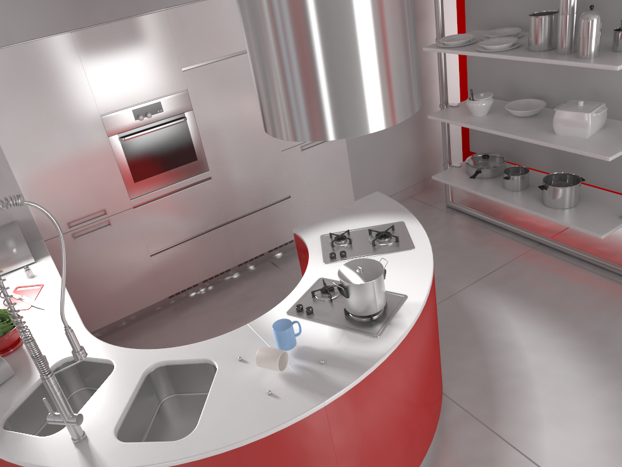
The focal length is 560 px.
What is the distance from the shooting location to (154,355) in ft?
7.75

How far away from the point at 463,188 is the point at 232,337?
256cm

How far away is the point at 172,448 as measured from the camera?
1897mm

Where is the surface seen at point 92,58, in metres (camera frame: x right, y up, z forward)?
(-1.33, 1.07, 3.41)

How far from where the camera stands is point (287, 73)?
195cm

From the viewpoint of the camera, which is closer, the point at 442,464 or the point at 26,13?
the point at 442,464

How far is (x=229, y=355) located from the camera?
2.28m

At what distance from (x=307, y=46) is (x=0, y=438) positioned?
5.92 feet

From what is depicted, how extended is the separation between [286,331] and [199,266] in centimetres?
225

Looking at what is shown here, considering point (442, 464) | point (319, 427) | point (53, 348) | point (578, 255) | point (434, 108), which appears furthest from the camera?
point (434, 108)

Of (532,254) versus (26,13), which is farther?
(532,254)

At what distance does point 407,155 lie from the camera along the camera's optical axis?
16.6 ft

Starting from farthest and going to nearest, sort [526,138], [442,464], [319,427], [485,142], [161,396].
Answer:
[485,142], [526,138], [442,464], [161,396], [319,427]

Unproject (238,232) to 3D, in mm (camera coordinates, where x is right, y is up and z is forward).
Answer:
(-563, 7, 4378)

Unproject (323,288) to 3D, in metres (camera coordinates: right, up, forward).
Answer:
(0.06, -0.25, 2.52)

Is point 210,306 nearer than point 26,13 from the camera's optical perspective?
No

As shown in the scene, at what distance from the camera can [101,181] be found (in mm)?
3684

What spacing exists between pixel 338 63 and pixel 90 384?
1.77m

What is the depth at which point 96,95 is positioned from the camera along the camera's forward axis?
3495 millimetres

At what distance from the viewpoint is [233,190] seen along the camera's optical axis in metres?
4.23

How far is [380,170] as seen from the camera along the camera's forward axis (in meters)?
4.95

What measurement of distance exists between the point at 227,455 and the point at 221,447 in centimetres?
4

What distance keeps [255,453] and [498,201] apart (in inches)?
110
